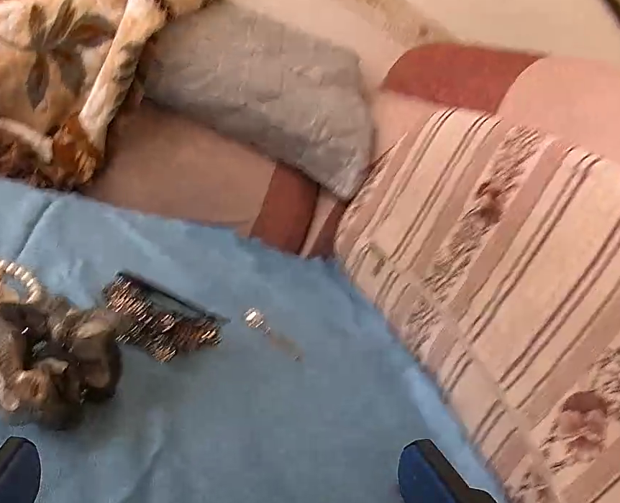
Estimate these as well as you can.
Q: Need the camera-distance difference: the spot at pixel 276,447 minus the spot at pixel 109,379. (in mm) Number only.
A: 56
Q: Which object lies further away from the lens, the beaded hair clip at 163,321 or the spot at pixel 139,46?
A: spot at pixel 139,46
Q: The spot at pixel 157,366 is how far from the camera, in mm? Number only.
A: 304
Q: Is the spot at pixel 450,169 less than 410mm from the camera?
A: no
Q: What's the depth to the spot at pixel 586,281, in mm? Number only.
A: 353
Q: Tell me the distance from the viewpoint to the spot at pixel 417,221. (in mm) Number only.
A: 579
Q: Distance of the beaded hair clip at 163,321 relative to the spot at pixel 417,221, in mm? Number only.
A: 383
